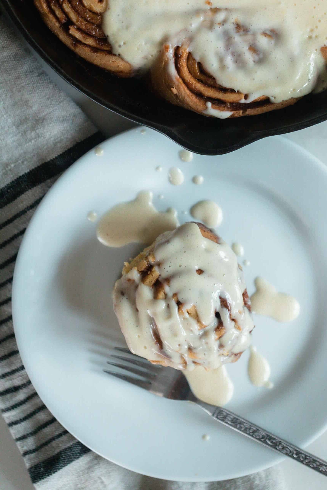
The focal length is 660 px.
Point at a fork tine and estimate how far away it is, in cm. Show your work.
Location: (133, 370)
Opposite edges: (107, 362), (155, 376)
Span in pixels = √((155 − 107)² + (376 − 362)²) = 50 px
True span ≈ 3.3 cm
Depth = focal length × true span / span in pixels = 660 × 3.3 / 50 = 43.6 cm
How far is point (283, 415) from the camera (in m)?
0.433
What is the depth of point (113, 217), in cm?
42.5
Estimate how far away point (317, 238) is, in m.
0.432
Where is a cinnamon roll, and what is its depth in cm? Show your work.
Location: (185, 300)
Opposite edges: (166, 233), (203, 366)
Span in pixels = √((203 − 166)² + (366 − 233)²) = 138 px
True span ≈ 8.2 cm
Depth = focal length × true span / span in pixels = 660 × 8.2 / 138 = 39.2 cm
